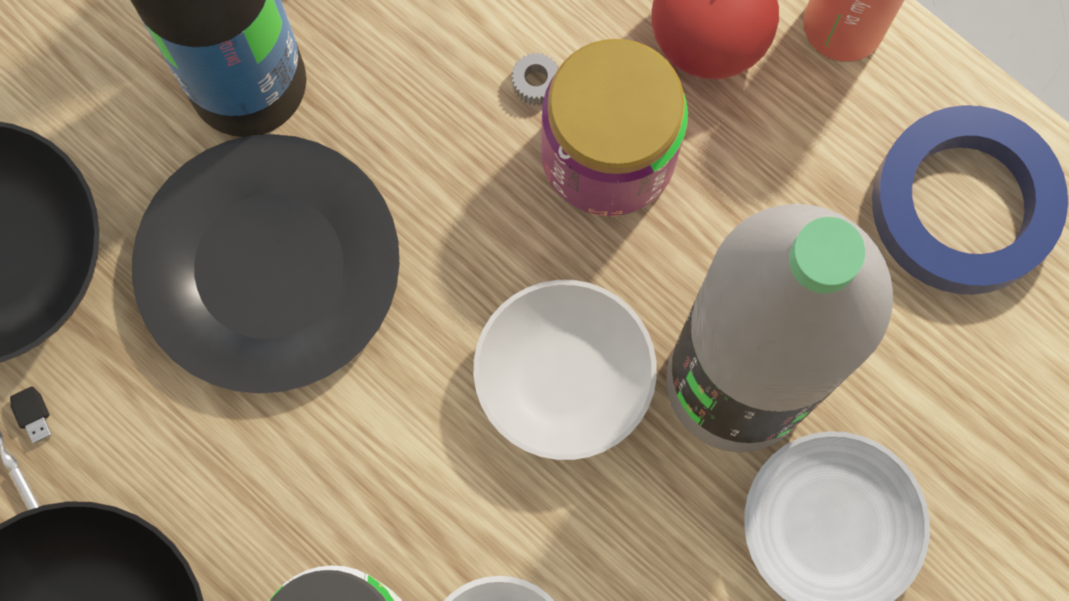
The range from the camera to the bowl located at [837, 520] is 96.4 cm.
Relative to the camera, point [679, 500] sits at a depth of 97.1 cm.
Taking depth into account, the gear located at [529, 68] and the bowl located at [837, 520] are 34.0 cm apart.
